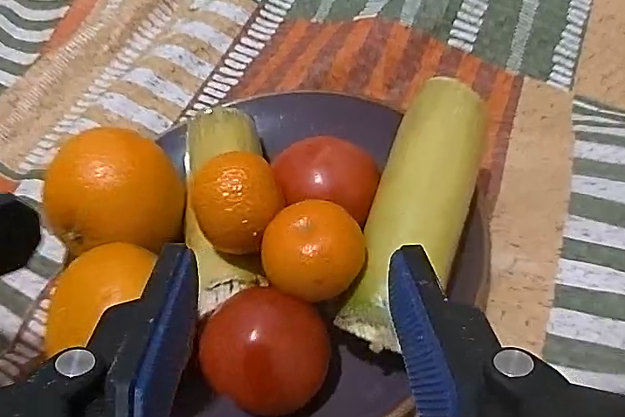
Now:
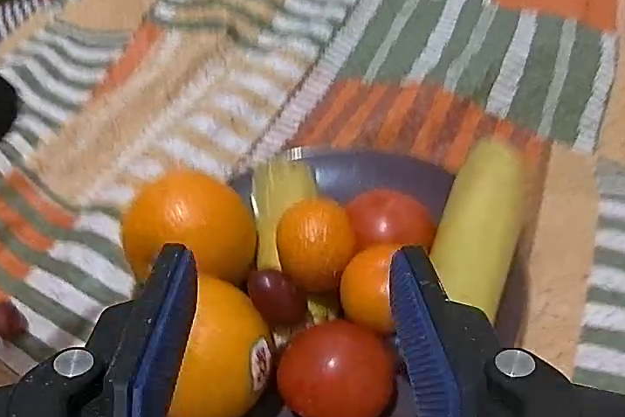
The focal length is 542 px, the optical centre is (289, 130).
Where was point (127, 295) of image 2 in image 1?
[62, 263]
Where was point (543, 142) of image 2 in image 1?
[513, 78]
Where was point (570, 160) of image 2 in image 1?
[543, 97]
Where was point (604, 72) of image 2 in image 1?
[579, 2]
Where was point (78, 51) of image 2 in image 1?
[26, 12]
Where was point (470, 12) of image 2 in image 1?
out of view
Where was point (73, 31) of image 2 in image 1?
out of view
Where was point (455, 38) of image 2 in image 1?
out of view
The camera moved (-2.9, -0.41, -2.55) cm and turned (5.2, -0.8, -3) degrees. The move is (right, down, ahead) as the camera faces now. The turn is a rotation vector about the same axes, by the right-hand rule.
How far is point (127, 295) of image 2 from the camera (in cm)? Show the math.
Match in image 1: (62, 263)
Lens distortion: too large to triangulate
Depth ~ 27.4 cm
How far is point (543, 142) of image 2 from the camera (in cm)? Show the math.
Match in image 1: (513, 78)
Lens distortion: too large to triangulate
Depth ~ 34.0 cm
